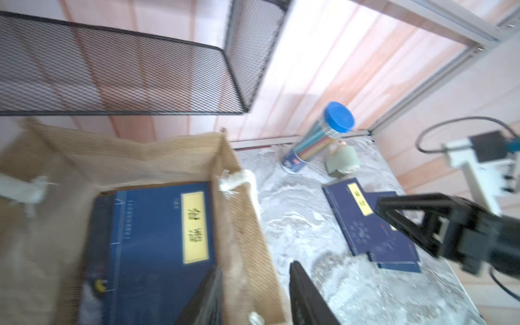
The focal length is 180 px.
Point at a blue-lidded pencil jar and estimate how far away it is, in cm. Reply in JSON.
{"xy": [334, 123], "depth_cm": 35.1}
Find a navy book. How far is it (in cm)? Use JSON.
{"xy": [161, 257], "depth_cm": 24.5}
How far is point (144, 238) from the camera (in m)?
0.249
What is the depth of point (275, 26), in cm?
14.2
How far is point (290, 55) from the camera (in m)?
0.360
